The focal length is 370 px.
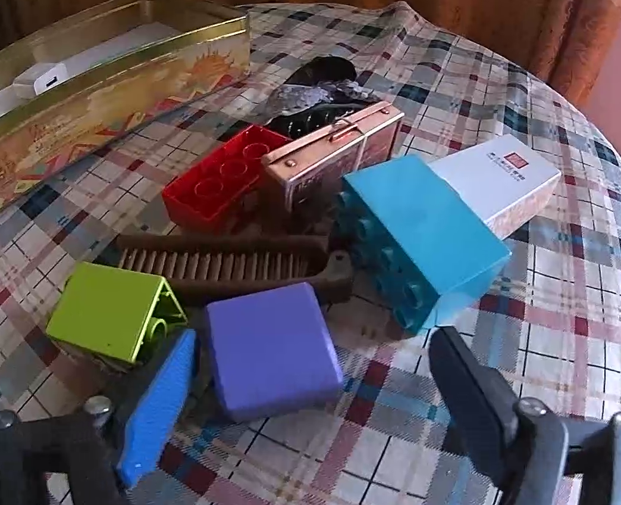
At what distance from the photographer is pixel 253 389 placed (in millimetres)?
103

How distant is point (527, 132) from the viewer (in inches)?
8.64

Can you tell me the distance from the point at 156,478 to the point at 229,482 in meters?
0.025

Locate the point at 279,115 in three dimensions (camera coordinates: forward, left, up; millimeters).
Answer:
(177, 16, 70)

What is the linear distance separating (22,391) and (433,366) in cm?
15.6

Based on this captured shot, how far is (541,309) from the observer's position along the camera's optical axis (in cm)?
13.4

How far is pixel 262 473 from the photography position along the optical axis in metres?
0.099

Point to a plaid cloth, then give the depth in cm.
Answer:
(576,300), 13.4 cm

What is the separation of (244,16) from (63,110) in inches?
5.50

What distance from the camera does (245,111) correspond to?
22.8cm

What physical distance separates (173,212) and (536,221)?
180 mm

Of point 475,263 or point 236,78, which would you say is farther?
point 236,78

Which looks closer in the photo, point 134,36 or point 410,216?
point 410,216

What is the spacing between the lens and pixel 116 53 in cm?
27.8

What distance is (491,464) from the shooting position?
65 mm

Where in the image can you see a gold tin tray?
(82, 109)

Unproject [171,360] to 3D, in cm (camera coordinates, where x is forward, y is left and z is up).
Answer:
(9.0, 3.7, -2.9)

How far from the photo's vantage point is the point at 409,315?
0.411 ft

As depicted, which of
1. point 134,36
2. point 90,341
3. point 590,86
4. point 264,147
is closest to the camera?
point 90,341
